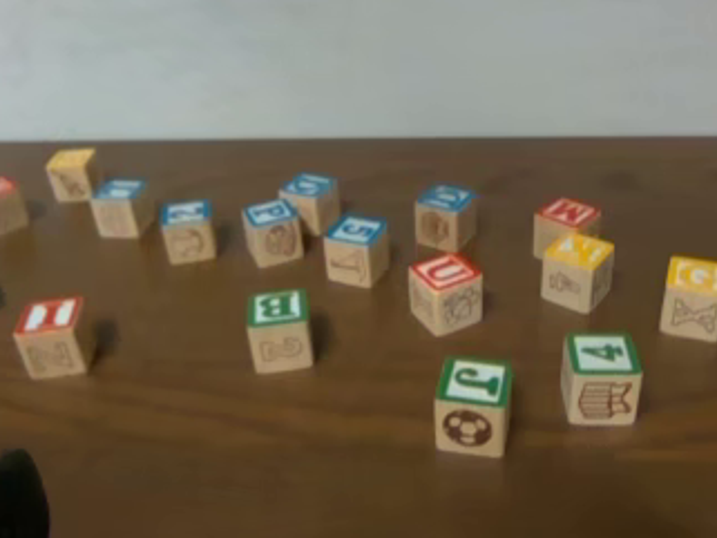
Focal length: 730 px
viewer distance to the surface at 262,213 (cm) ... 46.2
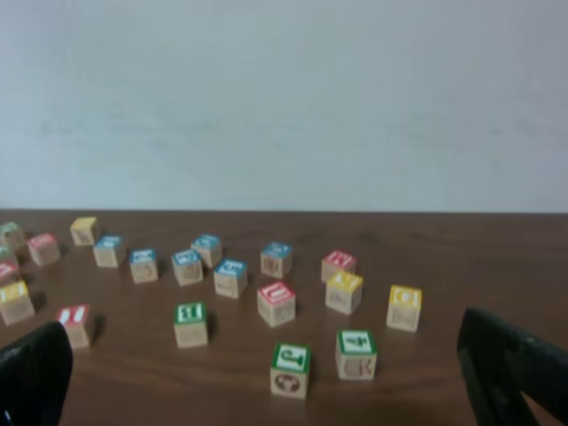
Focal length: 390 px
viewer distance to the surface at 236,379 (cm) ... 34.3
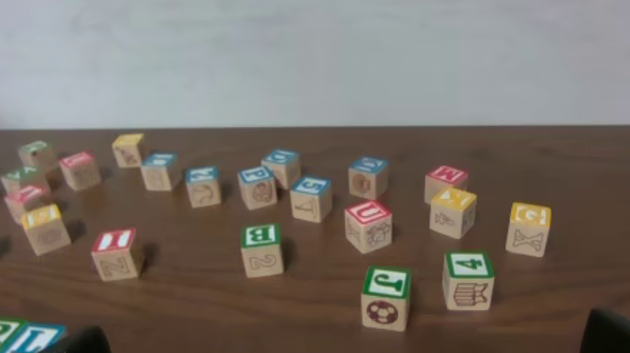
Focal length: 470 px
viewer distance to the surface at 301,235 (cm) ... 42.0
